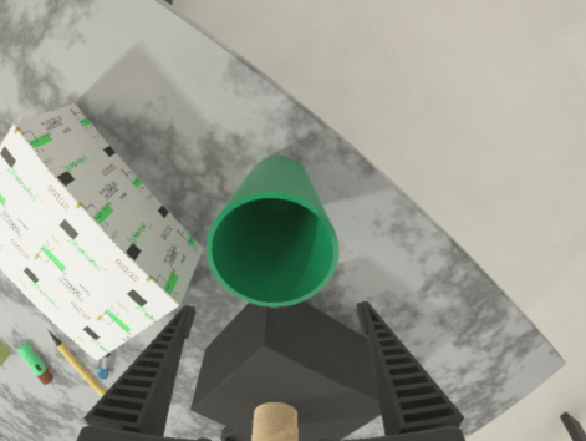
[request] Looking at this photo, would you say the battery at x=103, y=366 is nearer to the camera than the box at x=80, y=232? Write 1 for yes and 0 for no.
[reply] 0
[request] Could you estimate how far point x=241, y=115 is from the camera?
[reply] About 259 mm.
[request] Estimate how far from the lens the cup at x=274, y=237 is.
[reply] About 259 mm.
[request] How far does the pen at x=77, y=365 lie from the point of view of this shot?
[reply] About 375 mm.
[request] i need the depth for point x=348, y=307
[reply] About 337 mm.
